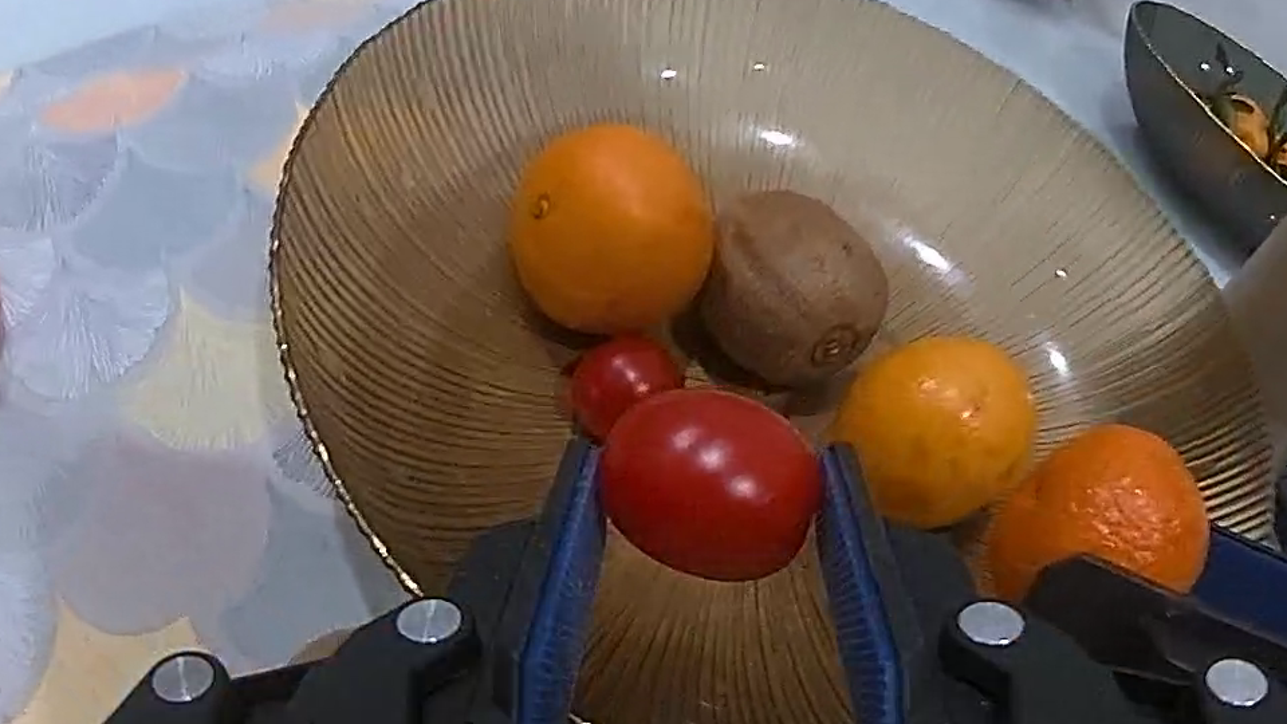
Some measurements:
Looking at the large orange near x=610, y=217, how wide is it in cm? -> About 5.5 cm
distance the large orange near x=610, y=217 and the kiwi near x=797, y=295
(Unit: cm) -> About 5.5 cm
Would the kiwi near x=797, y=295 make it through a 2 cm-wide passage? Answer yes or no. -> No
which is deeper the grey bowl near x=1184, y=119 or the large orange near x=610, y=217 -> The grey bowl
